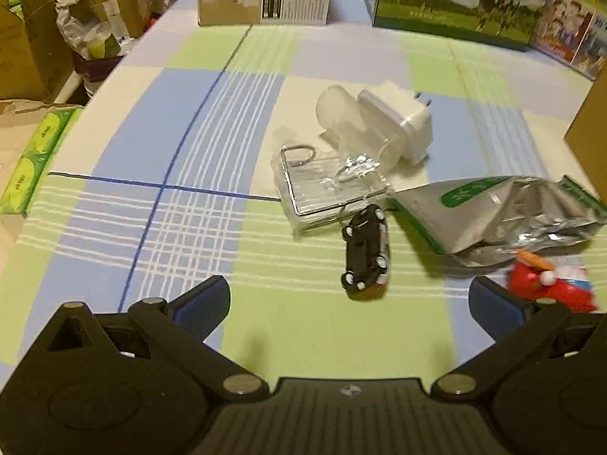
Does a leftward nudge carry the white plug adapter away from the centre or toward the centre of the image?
Toward the centre.

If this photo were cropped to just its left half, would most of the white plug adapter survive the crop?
No.

